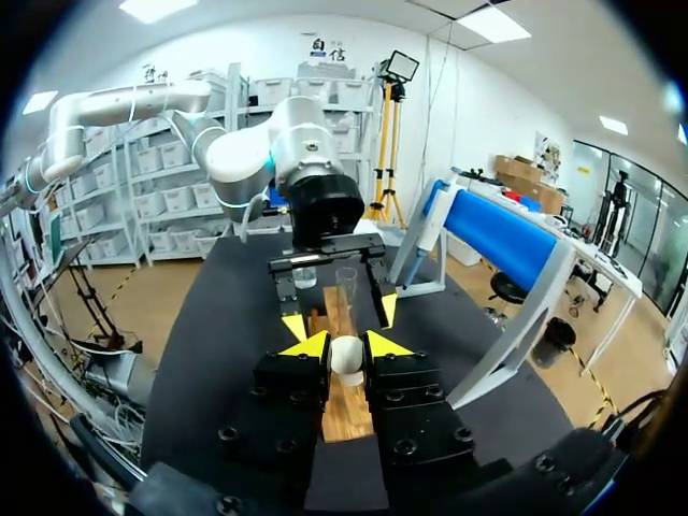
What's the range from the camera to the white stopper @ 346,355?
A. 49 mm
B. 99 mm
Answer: B. 99 mm
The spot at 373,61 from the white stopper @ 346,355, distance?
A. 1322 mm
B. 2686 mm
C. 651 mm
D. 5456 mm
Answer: B. 2686 mm
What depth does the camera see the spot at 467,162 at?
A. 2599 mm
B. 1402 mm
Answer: A. 2599 mm
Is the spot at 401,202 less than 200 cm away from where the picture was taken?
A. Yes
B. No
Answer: B. No
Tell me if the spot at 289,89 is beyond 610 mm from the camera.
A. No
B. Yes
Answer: B. Yes
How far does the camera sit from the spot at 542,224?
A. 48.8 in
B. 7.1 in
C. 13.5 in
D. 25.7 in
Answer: A. 48.8 in
